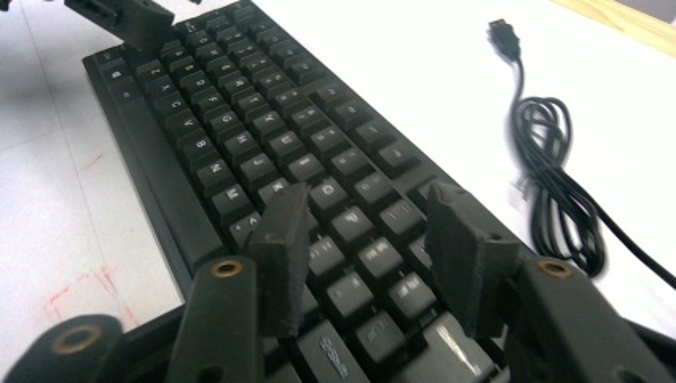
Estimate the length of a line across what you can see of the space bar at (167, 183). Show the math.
Real size ≈ 1.7 cm
Opposite edges: (151, 192), (184, 176)
Apparent size = √((184 - 151)² + (192 - 176)²) = 37 px
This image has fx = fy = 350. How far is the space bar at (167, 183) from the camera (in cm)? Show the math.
Depth = focal length × real size / apparent size = 350 × 1.7 / 37 = 16.1 cm
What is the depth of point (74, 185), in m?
0.188
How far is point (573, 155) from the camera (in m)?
0.203
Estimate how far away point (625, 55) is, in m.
0.261
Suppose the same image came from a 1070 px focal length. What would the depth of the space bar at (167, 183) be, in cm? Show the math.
Depth = focal length × real size / apparent size = 1070 × 1.7 / 37 = 49.2 cm
